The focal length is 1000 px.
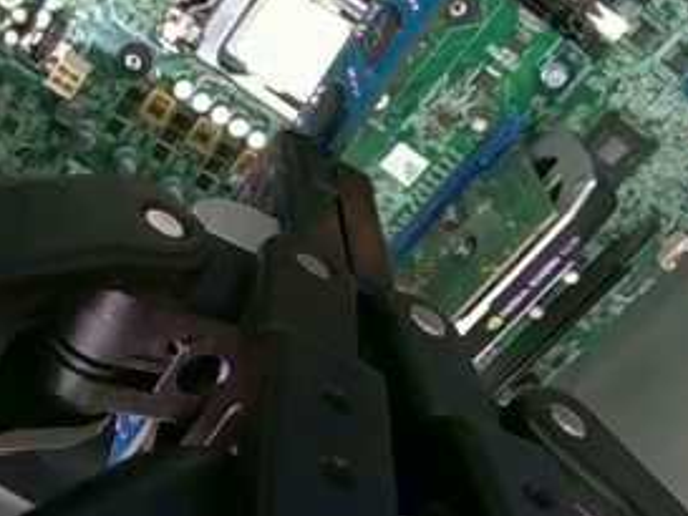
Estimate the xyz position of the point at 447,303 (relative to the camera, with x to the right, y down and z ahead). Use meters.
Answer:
(0.030, 0.013, 0.299)

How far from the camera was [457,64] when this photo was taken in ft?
1.079

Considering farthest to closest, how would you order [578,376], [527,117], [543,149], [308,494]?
[578,376] > [527,117] > [543,149] > [308,494]

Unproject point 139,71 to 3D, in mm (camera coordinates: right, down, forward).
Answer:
(-68, -62, 327)

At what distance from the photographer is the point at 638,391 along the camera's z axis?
1.133 ft

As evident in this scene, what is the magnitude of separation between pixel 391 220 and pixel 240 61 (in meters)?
0.078

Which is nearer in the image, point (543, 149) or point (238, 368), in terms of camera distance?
point (238, 368)

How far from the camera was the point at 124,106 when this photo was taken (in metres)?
0.333

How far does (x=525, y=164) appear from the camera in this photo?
0.307m

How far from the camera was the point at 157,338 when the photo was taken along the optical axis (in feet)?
0.385

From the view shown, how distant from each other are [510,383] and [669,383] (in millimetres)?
63

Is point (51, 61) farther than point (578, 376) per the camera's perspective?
No

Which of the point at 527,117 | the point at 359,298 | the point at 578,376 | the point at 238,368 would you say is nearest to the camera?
the point at 238,368

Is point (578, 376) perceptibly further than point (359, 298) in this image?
Yes

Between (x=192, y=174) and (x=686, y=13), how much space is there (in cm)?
16.6

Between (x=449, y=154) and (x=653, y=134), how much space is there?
6.6 cm

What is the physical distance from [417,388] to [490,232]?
0.620ft

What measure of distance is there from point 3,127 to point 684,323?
23.9cm

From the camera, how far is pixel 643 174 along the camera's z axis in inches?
13.69

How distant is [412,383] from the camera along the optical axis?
11.7 cm

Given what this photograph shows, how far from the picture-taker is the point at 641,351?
0.356 meters

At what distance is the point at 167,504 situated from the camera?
84 mm

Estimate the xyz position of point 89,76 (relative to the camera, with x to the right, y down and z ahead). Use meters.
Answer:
(-0.085, -0.061, 0.328)
